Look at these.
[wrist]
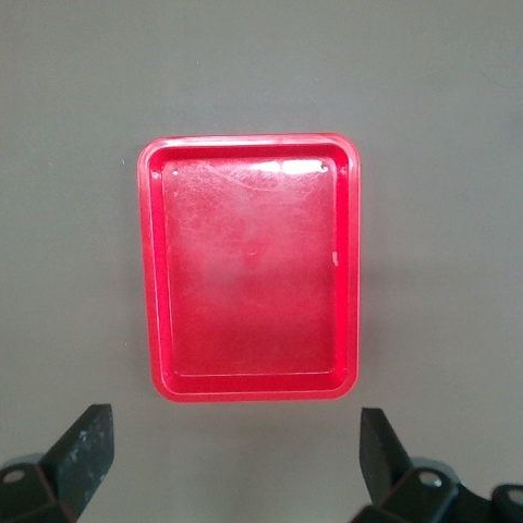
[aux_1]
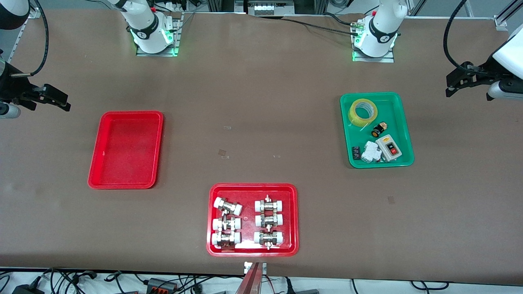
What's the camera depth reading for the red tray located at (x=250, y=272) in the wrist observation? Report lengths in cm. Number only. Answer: 54.6
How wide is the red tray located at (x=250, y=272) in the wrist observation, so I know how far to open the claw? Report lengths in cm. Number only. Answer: 26.5
